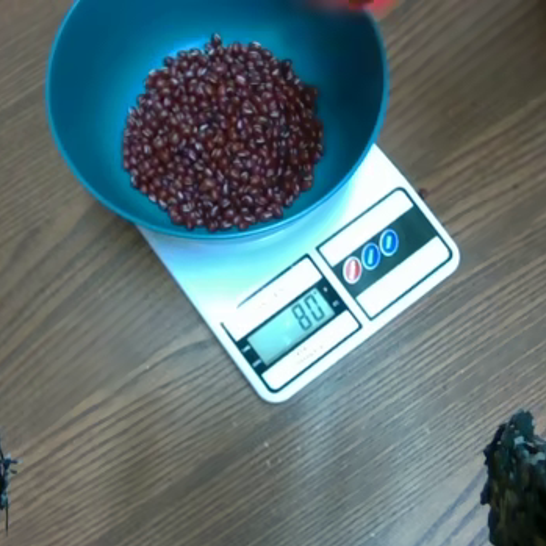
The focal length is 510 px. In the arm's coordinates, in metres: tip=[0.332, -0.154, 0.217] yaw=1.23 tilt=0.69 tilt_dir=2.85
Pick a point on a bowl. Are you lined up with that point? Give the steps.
Bowl: at (86, 94)
Going straight down, the gripper lands at: (260, 421)
Error right in the image ≈ -0.095 m
Error up in the image ≈ 0.173 m
Image right, in the arm's axes = (cos(yaw), sin(yaw)) = (cos(1.23), sin(1.23)) = (0.334, 0.942)
Image up, in the arm's axes = (-sin(yaw), cos(yaw)) = (-0.942, 0.334)
Move = error right × image right + error up × image up = -0.095 × (0.334, 0.942) + 0.173 × (-0.942, 0.334) = (-0.195, -0.032) m
New position = tip + move = (0.332, -0.154) + (-0.195, -0.032) = (0.137, -0.186) m
Distance to move = √((-0.195)² + (-0.032)²) = 0.198 m
Lined up (within 0.02 m)? 0.198 ≥ 0.02, so no
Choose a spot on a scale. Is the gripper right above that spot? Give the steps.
Scale: at (202, 298)
Going straight down, the gripper lands at: (260, 421)
Error right in the image ≈ -0.035 m
Error up in the image ≈ 0.071 m
Image right, in the arm's axes = (cos(yaw), sin(yaw)) = (cos(1.23), sin(1.23)) = (0.334, 0.942)
Image up, in the arm's axes = (-sin(yaw), cos(yaw)) = (-0.942, 0.334)
Move = error right × image right + error up × image up = -0.035 × (0.334, 0.942) + 0.071 × (-0.942, 0.334) = (-0.079, -0.009) m
New position = tip + move = (0.332, -0.154) + (-0.079, -0.009) = (0.253, -0.163) m
Distance to move = √((-0.079)² + (-0.009)²) = 0.080 m
Lined up (within 0.02 m)? 0.080 ≥ 0.02, so no
